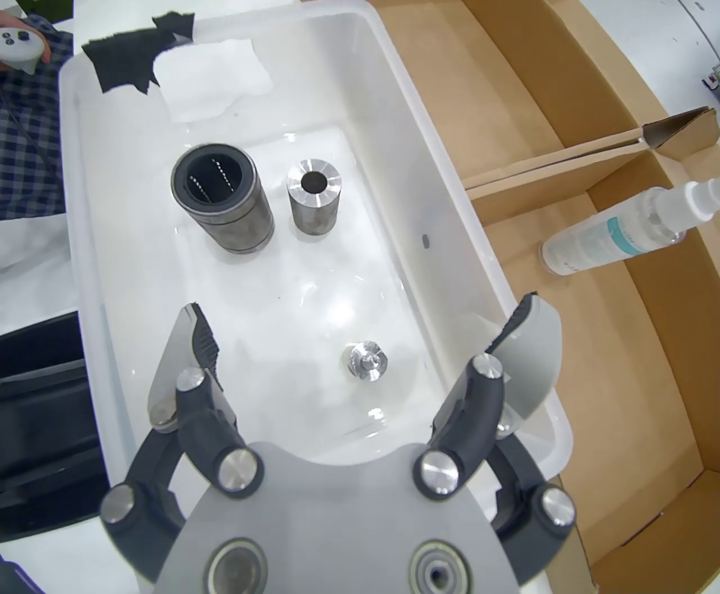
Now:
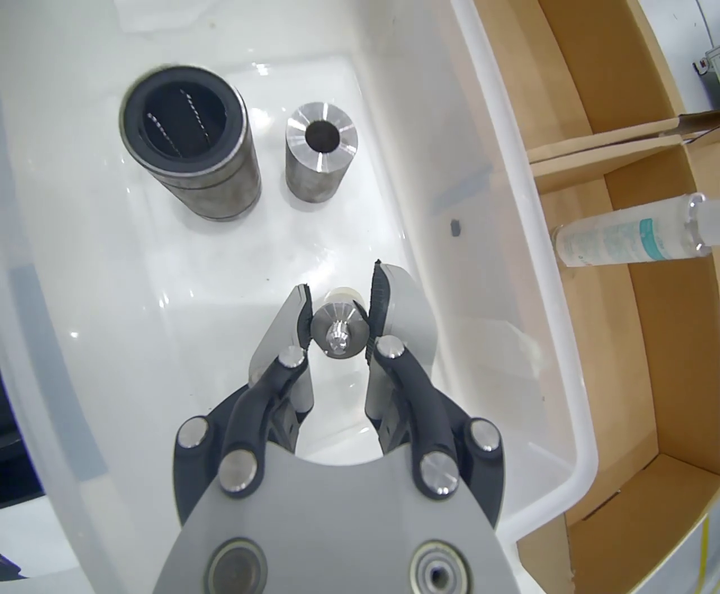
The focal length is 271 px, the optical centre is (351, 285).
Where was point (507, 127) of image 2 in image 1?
[442, 156]
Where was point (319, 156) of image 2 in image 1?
[312, 196]
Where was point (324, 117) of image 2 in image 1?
[311, 167]
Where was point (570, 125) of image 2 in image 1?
[543, 150]
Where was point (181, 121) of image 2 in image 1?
[213, 180]
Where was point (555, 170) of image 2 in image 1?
[507, 187]
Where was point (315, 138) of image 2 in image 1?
[309, 184]
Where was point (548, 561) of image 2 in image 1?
[582, 592]
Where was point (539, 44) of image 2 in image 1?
[505, 89]
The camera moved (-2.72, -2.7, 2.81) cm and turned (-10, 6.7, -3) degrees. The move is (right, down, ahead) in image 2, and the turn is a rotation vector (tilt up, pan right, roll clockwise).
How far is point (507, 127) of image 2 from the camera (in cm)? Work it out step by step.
Match in image 1: (442, 156)
Lens distortion: too large to triangulate
Estimated depth ≈ 10.8 cm
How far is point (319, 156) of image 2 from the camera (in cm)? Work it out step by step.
Match in image 1: (312, 196)
Lens distortion: small
With the camera's turn undone = (312, 196) rotated by (10, -6.7, 3) degrees = (281, 134)
Parallax in x = 281 - 319 = -38 px
Pixels from centre = 281 - 351 = -70 px
Depth = (focal length * move right - pixels from centre * move ahead) / parallax = (271 * (-2.72) - (-70) * 2.81) / (-38) = (-737.12 - (-196.7)) / (-38) = -540.42 / (-38) = 14.2 cm
